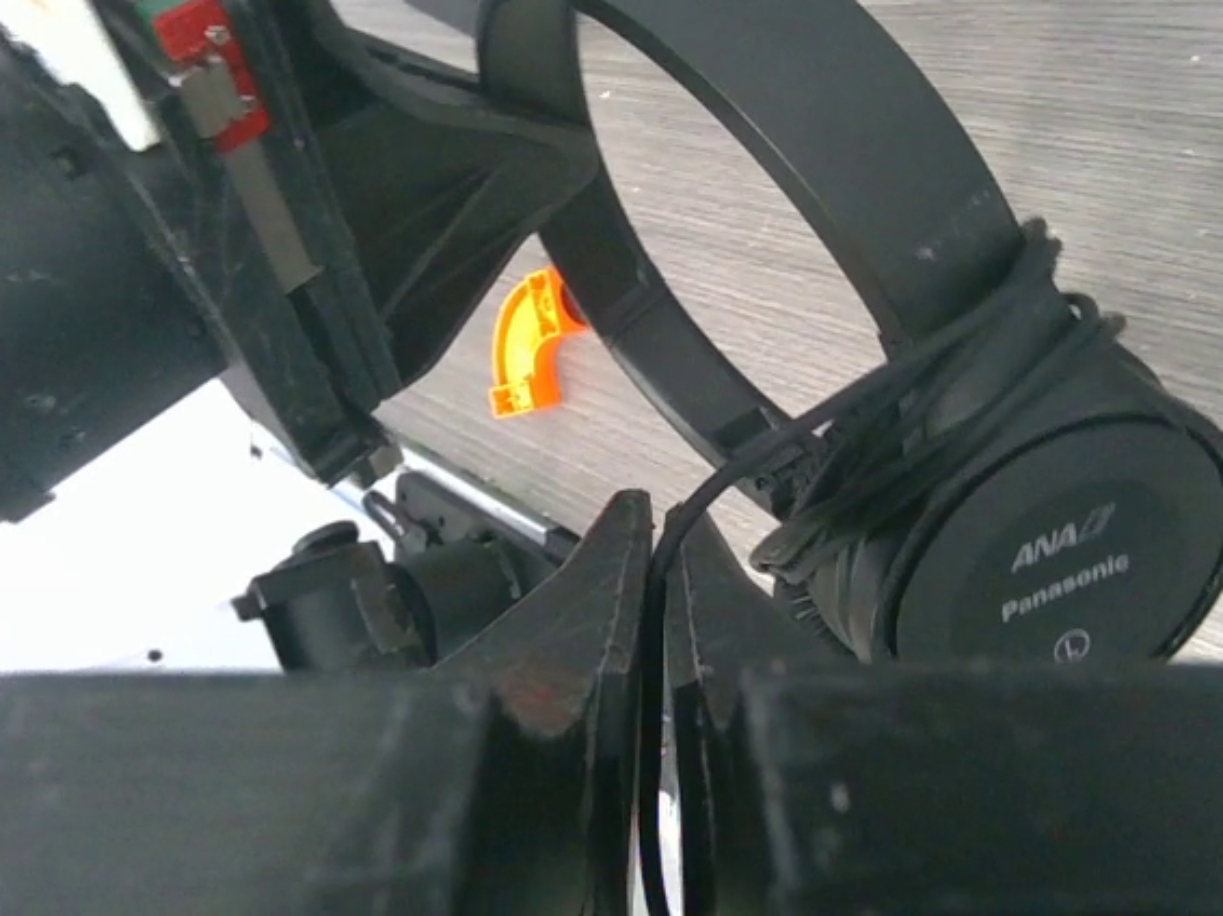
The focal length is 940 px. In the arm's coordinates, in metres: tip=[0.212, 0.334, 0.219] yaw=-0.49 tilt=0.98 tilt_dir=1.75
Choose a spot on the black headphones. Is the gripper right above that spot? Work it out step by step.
Black headphones: at (1005, 504)
Where the gripper would land: (1104, 387)
Error right in the image ~ 0.046 m (measured in the arm's xy plane; from this camera angle, the point appears left of the landing spot)
Error up in the image ~ 0.007 m (measured in the arm's xy plane; from this camera angle, the point appears below the landing spot)
Image right, in the arm's axes = (cos(yaw), sin(yaw)) = (cos(-0.49), sin(-0.49)) = (0.882, -0.471)
Image up, in the arm's axes = (-sin(yaw), cos(yaw)) = (0.471, 0.882)
Move = error right * image right + error up * image up = 0.046 * (0.882, -0.471) + 0.007 * (0.471, 0.882) = (0.044, -0.015) m
New position = tip + move = (0.212, 0.334) + (0.044, -0.015) = (0.256, 0.319) m
Length of the move = sqrt(0.044**2 + (-0.015)**2) = 0.046 m
Lined up (within 0.02 m)? 0.046 >= 0.02, so no
